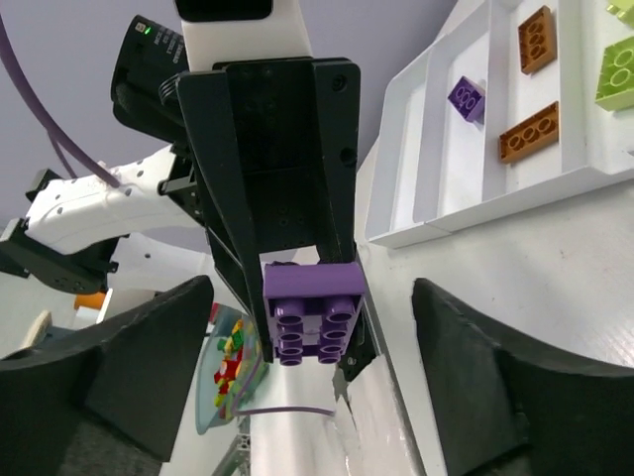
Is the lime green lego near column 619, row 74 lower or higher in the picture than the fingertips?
higher

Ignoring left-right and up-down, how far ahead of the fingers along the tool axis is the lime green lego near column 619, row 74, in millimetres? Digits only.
197

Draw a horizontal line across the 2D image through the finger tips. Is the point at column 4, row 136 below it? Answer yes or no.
no

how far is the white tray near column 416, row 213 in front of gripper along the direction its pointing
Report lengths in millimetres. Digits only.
237

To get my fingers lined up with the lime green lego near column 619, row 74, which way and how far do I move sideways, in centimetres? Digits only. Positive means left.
-22.4

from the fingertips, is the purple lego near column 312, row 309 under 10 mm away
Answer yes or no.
no

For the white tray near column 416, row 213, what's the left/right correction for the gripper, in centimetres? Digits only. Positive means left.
-11.3

